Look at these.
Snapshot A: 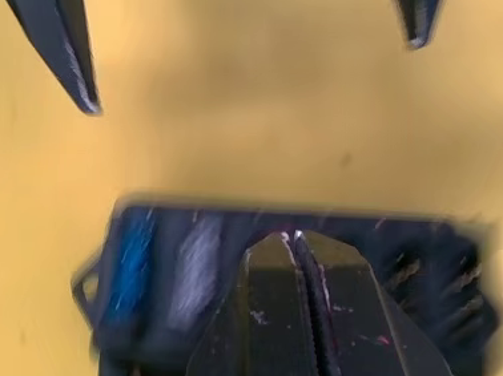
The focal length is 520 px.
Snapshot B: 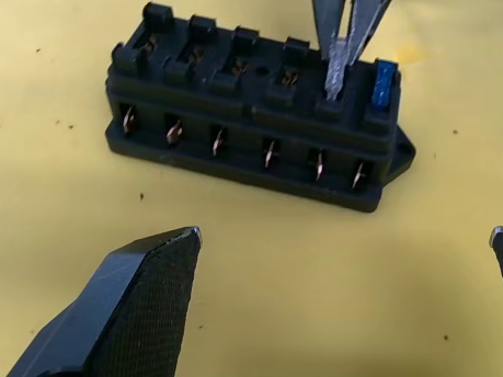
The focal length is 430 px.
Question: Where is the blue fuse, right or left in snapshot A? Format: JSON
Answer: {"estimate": "left"}

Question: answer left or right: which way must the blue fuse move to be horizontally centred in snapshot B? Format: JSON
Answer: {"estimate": "left"}

